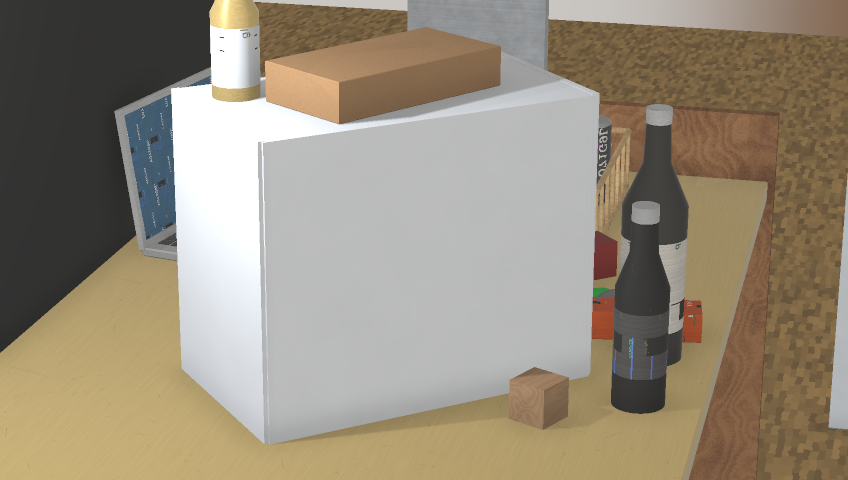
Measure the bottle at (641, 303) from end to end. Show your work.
Actual span ≈ 23.7 cm
Edges: (637, 413), (646, 201)
Span in pixels = √((646 − 637)² + (413 − 201)²) = 212 px
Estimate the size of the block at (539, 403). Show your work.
Actual span ≈ 6.9 cm
Edges: (539, 368), (539, 428)
Span in pixels = 428 − 368 = 60 px
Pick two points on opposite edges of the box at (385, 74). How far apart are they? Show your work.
Actual span ≈ 26.6 cm
Edges: (266, 100), (500, 51)
Span in pixels = √((500 − 266)² + (100 − 51)²) = 239 px
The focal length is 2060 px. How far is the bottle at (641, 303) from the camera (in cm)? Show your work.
Distance from the camera = focal length × actual span ÷ span in pixels = 2060 × 23.7 ÷ 212 = 230.3 cm
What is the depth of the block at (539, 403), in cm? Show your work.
Distance from the camera = focal length × actual span ÷ span in pixels = 2060 × 6.9 ÷ 60 = 236.9 cm
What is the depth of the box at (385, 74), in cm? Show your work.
Distance from the camera = focal length × actual span ÷ span in pixels = 2060 × 26.6 ÷ 239 = 229.3 cm
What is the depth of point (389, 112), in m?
2.175
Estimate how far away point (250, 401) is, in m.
2.193
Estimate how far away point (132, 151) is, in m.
2.704
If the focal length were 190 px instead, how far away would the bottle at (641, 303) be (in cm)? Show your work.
Distance from the camera = focal length × actual span ÷ span in pixels = 190 × 23.7 ÷ 212 = 21.2 cm
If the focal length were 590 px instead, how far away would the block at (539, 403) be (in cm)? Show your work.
Distance from the camera = focal length × actual span ÷ span in pixels = 590 × 6.9 ÷ 60 = 67.8 cm
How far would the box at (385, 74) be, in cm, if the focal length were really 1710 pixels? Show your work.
Distance from the camera = focal length × actual span ÷ span in pixels = 1710 × 26.6 ÷ 239 = 190.3 cm
